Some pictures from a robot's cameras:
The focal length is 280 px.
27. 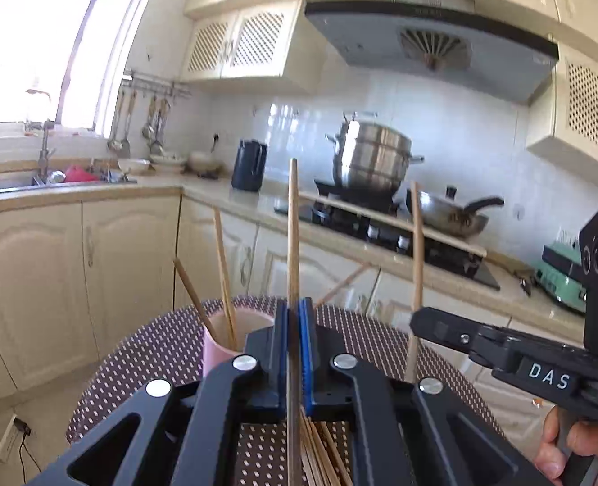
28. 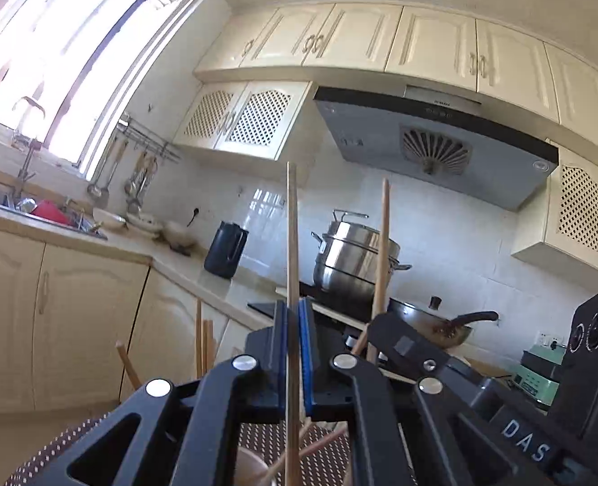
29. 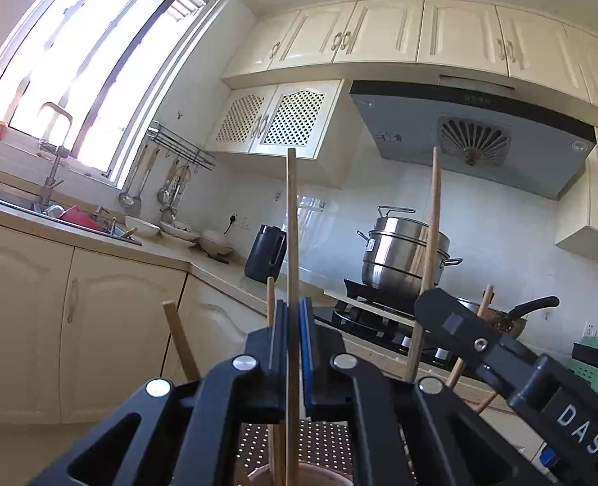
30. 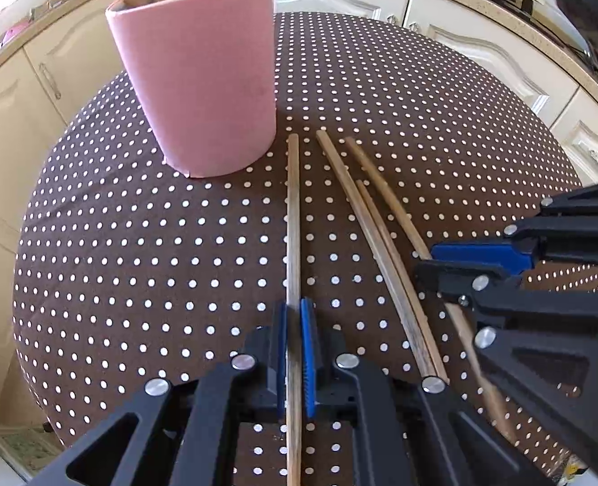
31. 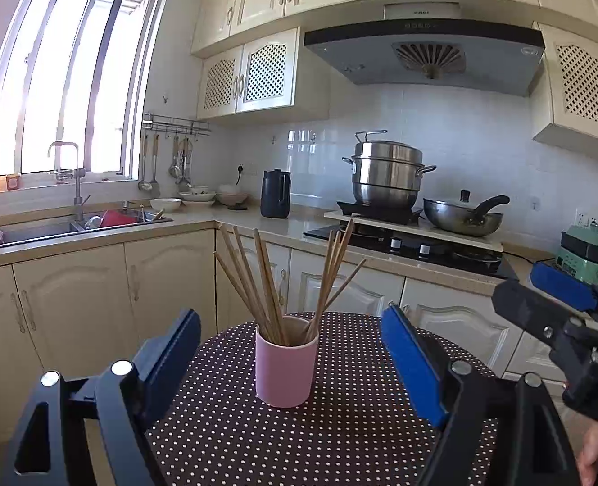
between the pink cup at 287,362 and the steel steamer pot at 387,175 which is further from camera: The steel steamer pot.
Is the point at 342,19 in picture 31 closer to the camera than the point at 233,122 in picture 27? Yes.
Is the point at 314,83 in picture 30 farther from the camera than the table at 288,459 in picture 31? No.
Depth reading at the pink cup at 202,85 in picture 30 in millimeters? Around 101mm.
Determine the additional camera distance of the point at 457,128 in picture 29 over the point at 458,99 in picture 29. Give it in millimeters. Around 163mm.
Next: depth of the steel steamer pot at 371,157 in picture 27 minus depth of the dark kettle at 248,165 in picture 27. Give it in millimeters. Around -293mm.
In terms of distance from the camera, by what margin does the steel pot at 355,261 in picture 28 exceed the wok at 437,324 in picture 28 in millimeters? Around 184mm.
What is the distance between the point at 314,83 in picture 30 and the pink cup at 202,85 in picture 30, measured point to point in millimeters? Around 132mm.
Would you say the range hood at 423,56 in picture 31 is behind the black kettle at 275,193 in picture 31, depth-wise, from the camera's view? No.
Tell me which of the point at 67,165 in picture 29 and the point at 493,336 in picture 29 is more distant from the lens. The point at 67,165 in picture 29.
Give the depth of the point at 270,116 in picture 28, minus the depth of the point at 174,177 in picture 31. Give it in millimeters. -340mm.
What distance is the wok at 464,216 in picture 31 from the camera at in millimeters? Around 757mm.
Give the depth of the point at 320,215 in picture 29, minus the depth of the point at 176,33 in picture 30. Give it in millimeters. 1326mm.
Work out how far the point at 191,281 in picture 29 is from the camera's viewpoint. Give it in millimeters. Around 908mm.
